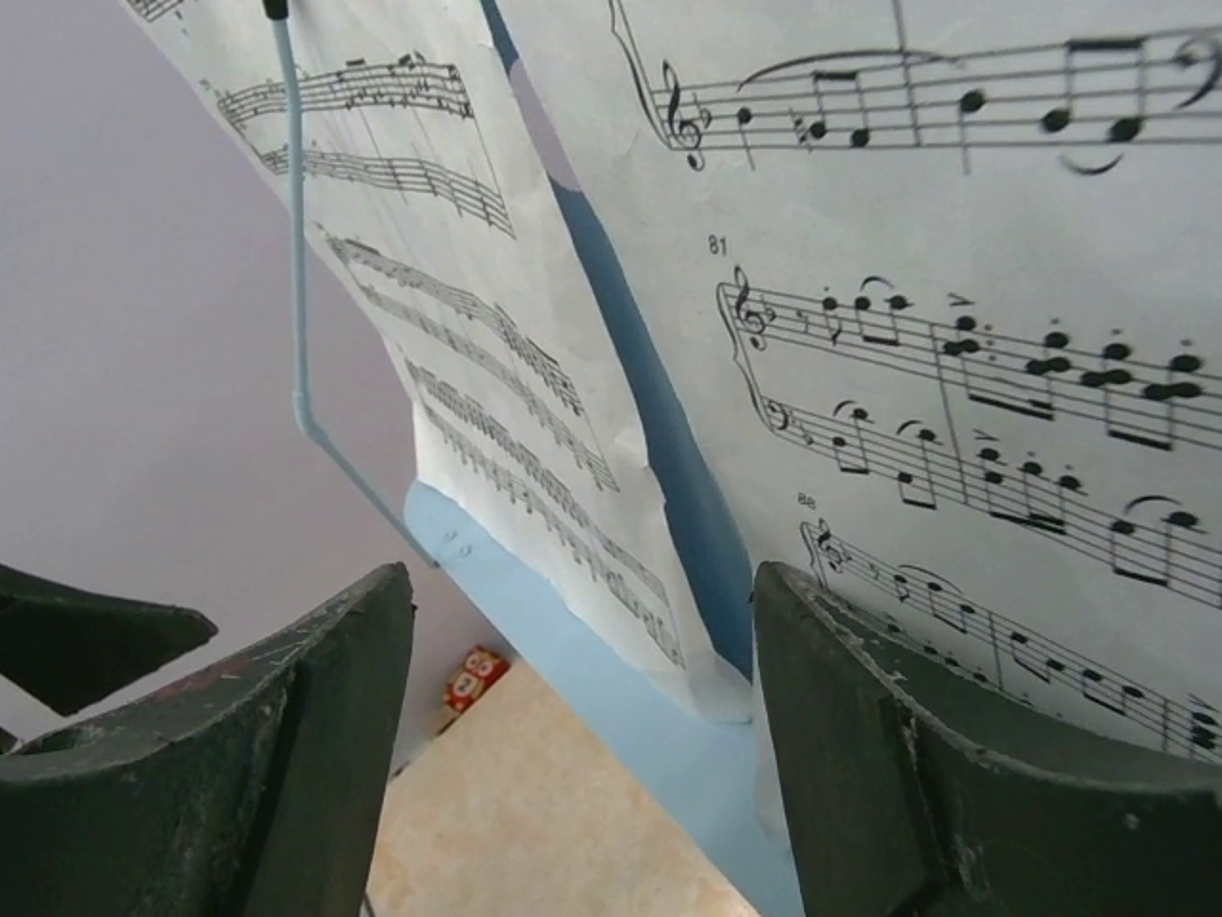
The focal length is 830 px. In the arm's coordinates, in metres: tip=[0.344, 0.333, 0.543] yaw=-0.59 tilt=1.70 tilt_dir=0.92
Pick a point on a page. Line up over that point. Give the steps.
Page: pixel (440, 237)
Going straight down, the gripper lands at: (720, 764)
Gap right in the image ≈ -0.017 m
Gap up in the image ≈ 0.073 m
Image right, in the arm's axes = (cos(yaw), sin(yaw)) = (cos(-0.59), sin(-0.59)) = (0.831, -0.556)
Image up, in the arm's axes = (-sin(yaw), cos(yaw)) = (0.556, 0.831)
Move = gap right × image right + gap up × image up = -0.017 × (0.831, -0.556) + 0.073 × (0.556, 0.831) = (0.026, 0.070) m
New position = tip + move = (0.344, 0.333) + (0.026, 0.070) = (0.370, 0.403) m
Distance to move = √(0.026² + 0.070²) = 0.075 m
Lined up before moving (within 0.02 m)? 0.075 ≥ 0.02, so no
